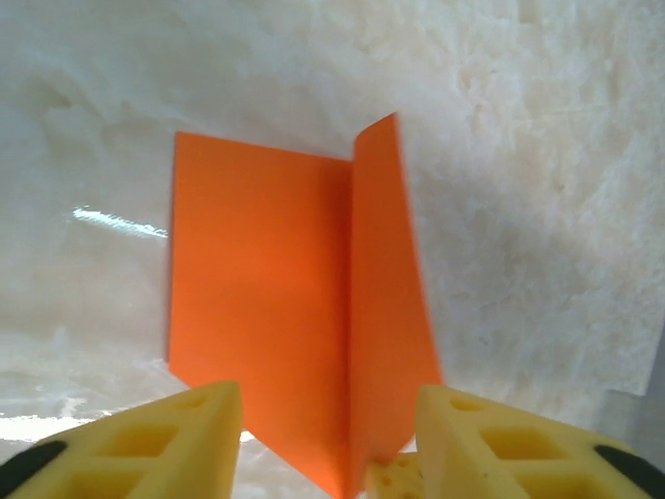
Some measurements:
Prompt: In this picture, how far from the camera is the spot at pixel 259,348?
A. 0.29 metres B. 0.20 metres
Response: B

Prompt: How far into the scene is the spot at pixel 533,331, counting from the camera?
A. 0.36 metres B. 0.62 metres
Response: A

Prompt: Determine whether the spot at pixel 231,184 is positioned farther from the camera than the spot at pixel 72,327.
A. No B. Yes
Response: B

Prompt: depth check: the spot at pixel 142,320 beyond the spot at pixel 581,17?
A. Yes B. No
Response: B

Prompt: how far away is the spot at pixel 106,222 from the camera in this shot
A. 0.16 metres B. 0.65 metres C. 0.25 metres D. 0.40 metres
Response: A

